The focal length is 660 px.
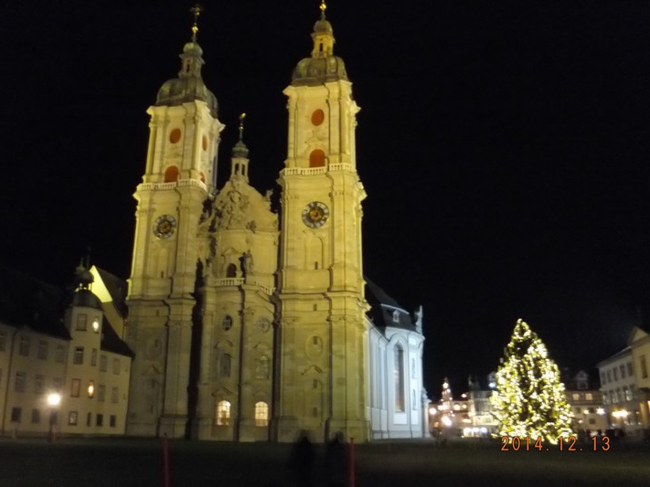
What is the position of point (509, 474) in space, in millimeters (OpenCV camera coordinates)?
(5132, 6431, 18483)

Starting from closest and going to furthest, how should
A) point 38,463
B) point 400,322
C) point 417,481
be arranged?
1. point 417,481
2. point 38,463
3. point 400,322

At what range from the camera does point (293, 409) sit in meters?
45.8

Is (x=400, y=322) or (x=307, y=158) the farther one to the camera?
(x=400, y=322)

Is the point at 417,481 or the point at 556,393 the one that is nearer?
the point at 417,481

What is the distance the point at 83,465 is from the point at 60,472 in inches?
91.0

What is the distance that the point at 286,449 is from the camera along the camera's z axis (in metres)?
32.1

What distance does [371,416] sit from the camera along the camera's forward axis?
53776 millimetres

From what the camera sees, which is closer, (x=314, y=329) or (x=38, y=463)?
(x=38, y=463)

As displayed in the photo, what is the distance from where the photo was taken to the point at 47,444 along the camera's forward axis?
29.5 meters

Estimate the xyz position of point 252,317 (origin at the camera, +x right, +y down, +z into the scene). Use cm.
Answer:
(-531, 544, 4847)

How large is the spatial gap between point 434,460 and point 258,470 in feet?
27.3

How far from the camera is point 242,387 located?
46.8 m

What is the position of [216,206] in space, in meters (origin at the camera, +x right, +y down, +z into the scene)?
(-8.74, -3.01, 52.90)

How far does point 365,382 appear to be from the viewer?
4844cm

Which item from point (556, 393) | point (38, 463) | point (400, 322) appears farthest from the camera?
point (400, 322)

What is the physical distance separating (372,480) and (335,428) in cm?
2919

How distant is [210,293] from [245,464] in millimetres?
28615

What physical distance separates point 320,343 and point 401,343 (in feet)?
75.2

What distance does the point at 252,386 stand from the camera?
47.4 m

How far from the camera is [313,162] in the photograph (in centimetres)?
5280

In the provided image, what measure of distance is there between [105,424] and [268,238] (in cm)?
1839

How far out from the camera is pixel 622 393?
68.9 metres
